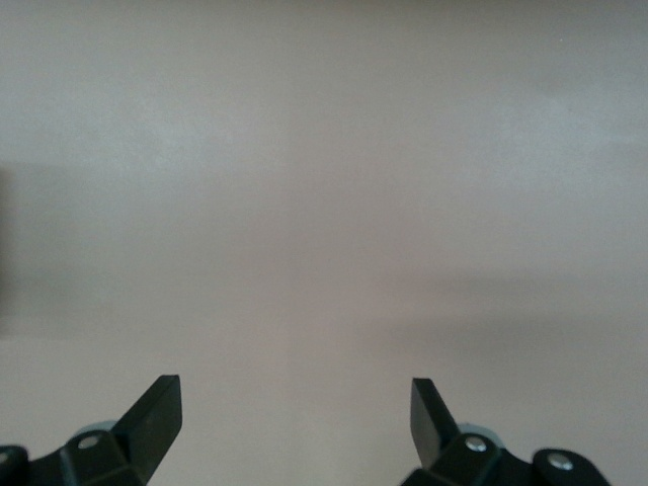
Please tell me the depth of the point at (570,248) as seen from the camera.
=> 21.4 inches, roughly.
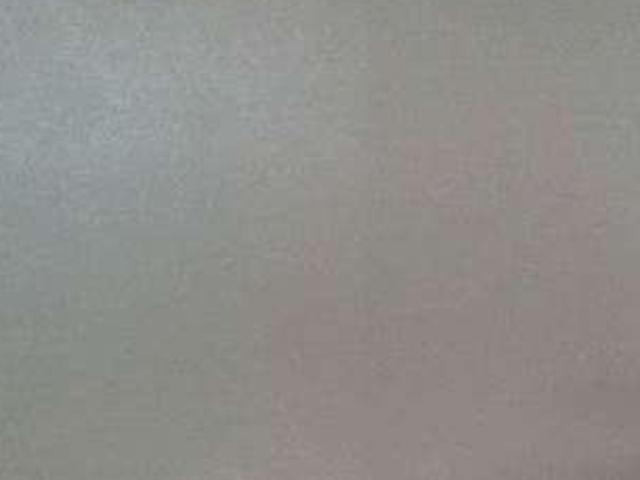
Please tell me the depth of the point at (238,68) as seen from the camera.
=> 21.6 inches, roughly.
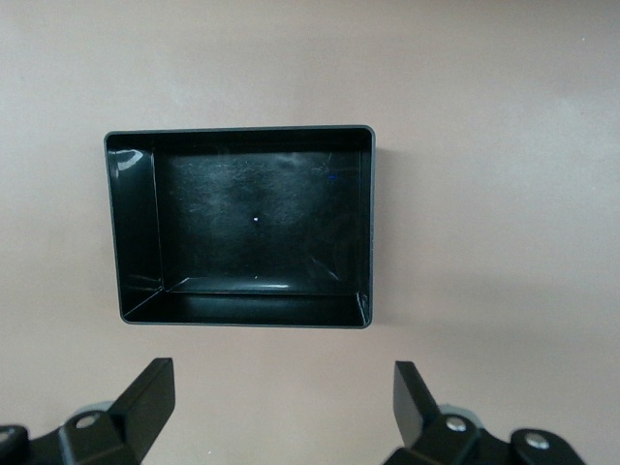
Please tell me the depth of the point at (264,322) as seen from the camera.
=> 17.9 inches, roughly.
